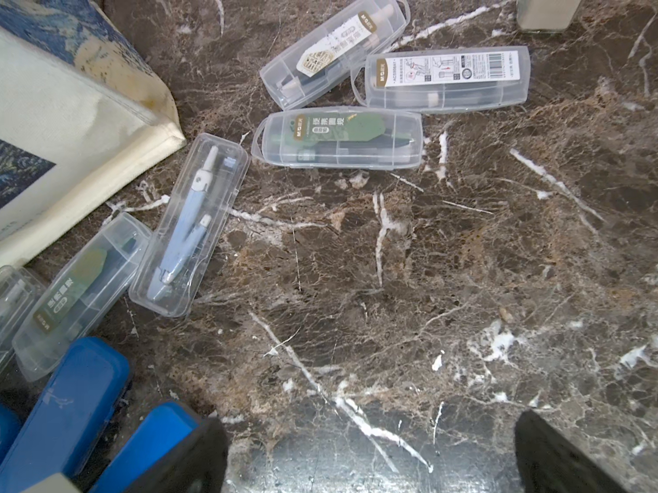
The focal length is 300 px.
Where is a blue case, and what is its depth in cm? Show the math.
Location: (75, 406)
Opposite edges: (26, 420), (88, 455)
Apparent span = √((88 - 26)² + (455 - 420)²) = 71 px
Physical span ≈ 5.2 cm
Distance = focal length × physical span / apparent span = 300 × 5.2 / 71 = 22.0 cm
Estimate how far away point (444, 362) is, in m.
0.217
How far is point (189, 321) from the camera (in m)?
0.236
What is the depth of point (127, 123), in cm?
21.6
